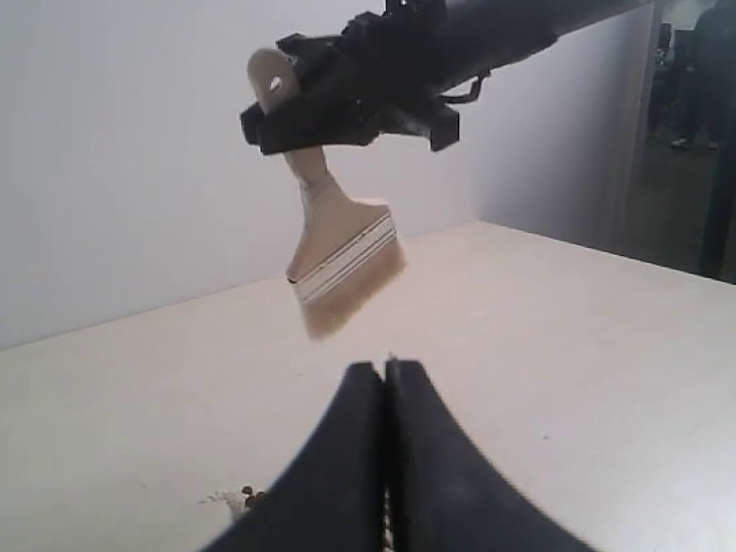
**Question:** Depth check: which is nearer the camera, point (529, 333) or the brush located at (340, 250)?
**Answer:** brush located at (340, 250)

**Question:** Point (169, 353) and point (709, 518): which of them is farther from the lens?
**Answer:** point (169, 353)

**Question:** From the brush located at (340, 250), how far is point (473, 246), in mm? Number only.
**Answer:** 593

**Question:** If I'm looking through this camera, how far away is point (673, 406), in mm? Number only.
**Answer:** 565

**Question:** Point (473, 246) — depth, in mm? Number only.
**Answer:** 986

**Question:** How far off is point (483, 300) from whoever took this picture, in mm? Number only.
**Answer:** 788

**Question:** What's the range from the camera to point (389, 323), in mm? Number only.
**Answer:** 727

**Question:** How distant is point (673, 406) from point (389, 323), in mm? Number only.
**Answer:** 287

